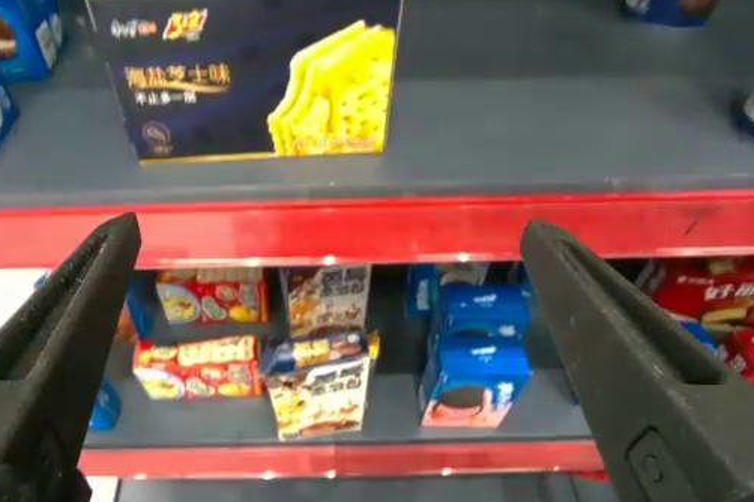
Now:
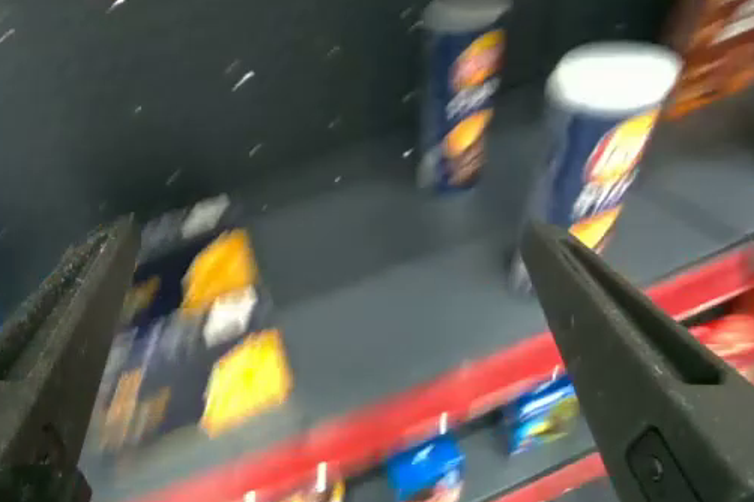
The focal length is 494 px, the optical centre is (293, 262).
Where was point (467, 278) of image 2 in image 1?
[669, 110]
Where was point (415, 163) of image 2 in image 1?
out of view
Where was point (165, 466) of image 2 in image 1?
[215, 168]
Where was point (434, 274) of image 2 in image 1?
[621, 96]
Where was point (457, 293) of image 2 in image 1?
[648, 121]
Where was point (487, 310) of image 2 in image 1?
[689, 145]
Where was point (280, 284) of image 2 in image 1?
[413, 58]
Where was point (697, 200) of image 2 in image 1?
out of view
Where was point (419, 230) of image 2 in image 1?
[613, 53]
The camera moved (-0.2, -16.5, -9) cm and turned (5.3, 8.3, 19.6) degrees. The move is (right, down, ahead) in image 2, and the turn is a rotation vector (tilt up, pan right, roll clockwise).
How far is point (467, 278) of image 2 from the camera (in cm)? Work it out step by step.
Match in image 1: (669, 110)
Lens distortion: small
With the camera's turn undone = (669, 110) rotated by (-5.3, -8.3, -19.6) degrees = (503, 76)
Shift in y = 76 - 278 = -202 px
Pixels from centre = 76 - 262 = -186 px
Depth = (focal length * move down - pixels from centre * move ahead) / shift = (494 * (-16.5) - (-186) * (-9)) / (-202) = (-8151 - 1674) / (-202) = -9825 / (-202) = 48.6 cm
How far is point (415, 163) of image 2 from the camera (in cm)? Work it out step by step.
Match in image 1: out of view, so can't triangulate
Estimated depth ≈ 58.6 cm
